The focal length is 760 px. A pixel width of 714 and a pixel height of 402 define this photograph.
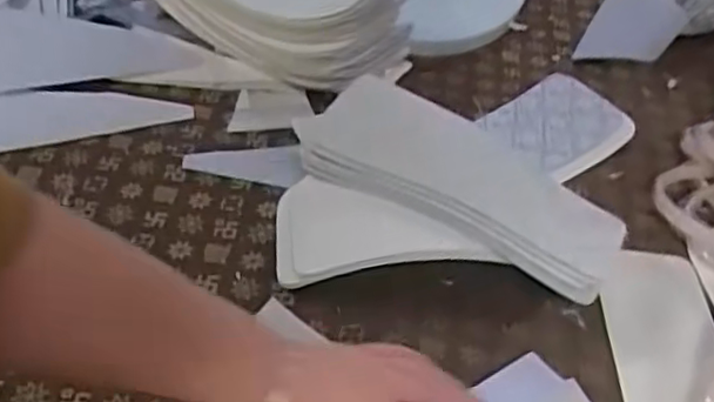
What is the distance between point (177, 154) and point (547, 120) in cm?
39.9

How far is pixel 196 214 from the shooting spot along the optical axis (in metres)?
0.716

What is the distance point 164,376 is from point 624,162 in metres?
0.590

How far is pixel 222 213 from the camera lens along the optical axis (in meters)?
0.718

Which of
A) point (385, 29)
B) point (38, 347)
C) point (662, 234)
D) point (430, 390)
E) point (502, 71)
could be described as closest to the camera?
point (38, 347)

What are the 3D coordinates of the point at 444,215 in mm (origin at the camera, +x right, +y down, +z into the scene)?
(73, 12, 637)

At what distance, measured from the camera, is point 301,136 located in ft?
2.531

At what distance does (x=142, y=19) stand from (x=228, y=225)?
320 mm

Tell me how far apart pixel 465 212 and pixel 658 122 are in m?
0.346

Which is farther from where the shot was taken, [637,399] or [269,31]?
[269,31]

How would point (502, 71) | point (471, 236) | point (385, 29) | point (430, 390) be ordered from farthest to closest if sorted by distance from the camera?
point (502, 71)
point (385, 29)
point (471, 236)
point (430, 390)

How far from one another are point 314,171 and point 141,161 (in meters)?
0.178

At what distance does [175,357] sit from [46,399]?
0.726ft

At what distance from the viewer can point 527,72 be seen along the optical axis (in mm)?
941

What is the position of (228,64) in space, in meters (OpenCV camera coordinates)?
(-0.146, -0.155, 0.863)

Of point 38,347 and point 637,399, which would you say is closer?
point 38,347

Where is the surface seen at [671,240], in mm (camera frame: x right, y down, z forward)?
(315, 39, 762)

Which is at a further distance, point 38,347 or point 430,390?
point 430,390

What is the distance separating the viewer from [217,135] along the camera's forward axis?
2.579 feet

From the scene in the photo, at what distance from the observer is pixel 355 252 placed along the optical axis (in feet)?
2.058

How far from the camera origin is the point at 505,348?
63.9 centimetres

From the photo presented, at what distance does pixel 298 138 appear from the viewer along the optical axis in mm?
775

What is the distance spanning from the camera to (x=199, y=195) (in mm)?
728
